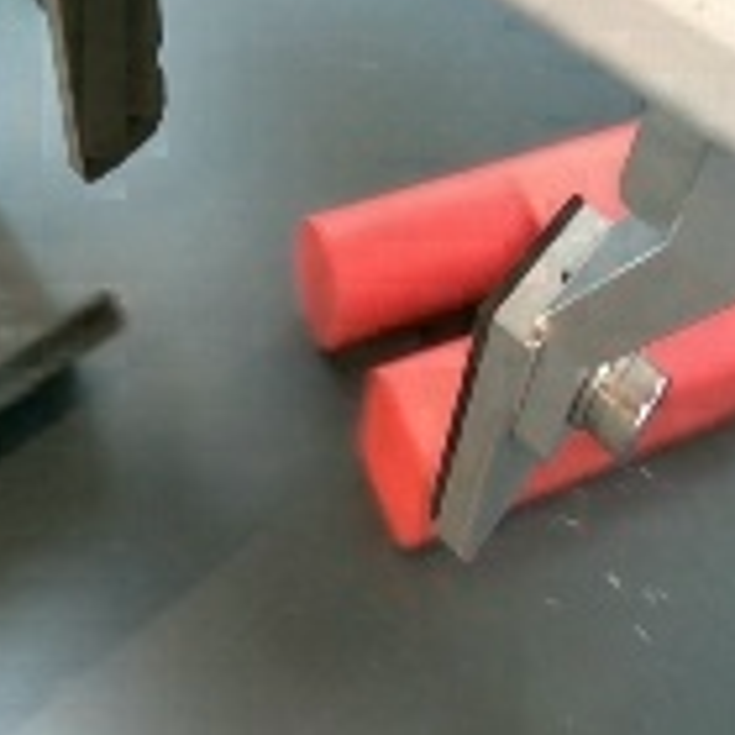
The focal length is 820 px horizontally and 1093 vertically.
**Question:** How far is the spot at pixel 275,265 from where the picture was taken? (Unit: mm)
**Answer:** Roughly 213 millimeters from the viewpoint.

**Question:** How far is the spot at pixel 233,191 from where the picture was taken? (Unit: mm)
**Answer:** Roughly 224 millimeters from the viewpoint.

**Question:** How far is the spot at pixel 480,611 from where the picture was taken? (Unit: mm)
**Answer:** Roughly 174 millimeters from the viewpoint.

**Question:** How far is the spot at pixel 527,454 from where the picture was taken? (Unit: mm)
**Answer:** Roughly 132 millimeters from the viewpoint.

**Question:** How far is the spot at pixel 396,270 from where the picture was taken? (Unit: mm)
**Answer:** Roughly 190 millimeters from the viewpoint.

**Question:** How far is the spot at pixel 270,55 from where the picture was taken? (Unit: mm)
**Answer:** Roughly 255 millimeters from the viewpoint.

